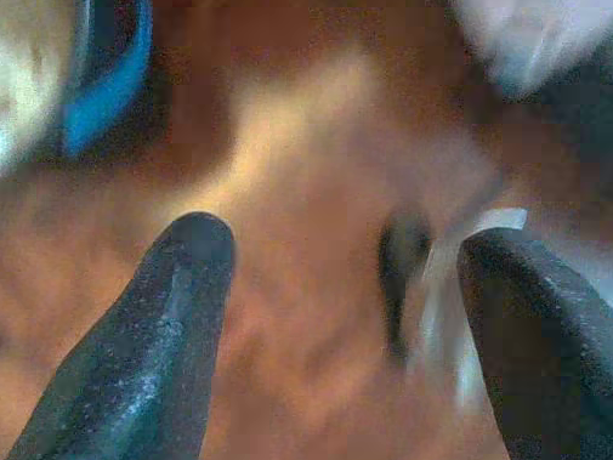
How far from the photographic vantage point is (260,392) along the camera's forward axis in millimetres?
646

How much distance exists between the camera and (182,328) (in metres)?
0.07

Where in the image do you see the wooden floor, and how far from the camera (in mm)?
[284,331], 641 mm

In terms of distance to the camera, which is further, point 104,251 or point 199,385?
point 104,251

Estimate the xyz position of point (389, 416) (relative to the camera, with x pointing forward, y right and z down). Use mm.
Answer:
(633, 105, 239)

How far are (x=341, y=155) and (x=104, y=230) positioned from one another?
1.073 ft

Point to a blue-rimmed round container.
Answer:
(102, 63)

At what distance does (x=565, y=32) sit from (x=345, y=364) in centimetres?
45.5

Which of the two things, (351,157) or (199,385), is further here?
(351,157)

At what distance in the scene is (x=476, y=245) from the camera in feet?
0.32

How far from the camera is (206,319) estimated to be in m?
0.07

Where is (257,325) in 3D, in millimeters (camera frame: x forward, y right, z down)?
(643, -64, 124)

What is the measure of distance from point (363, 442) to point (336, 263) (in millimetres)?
233

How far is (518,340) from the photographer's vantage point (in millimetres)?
79

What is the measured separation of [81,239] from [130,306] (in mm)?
650

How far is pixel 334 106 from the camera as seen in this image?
63.5cm

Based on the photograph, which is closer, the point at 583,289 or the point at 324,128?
the point at 583,289

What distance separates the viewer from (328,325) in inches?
25.06

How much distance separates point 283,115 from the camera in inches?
25.11
